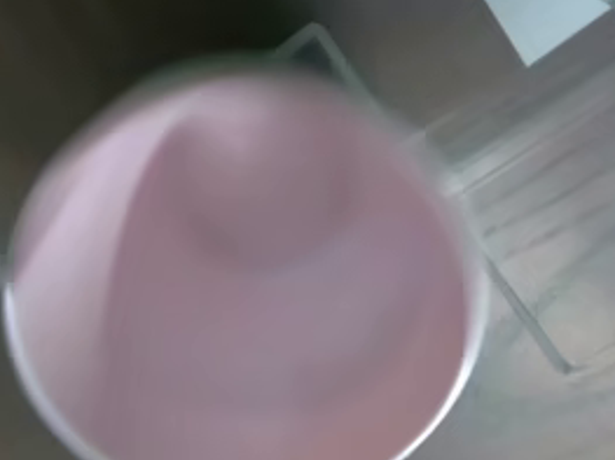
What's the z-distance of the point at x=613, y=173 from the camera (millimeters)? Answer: approx. 236mm
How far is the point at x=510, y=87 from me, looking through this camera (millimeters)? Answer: approx. 225mm
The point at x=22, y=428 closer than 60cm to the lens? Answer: yes
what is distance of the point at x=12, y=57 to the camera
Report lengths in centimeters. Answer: approx. 22.0cm
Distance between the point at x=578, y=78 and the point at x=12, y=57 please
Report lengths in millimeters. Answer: approx. 165mm
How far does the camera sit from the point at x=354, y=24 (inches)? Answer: approx. 8.6in
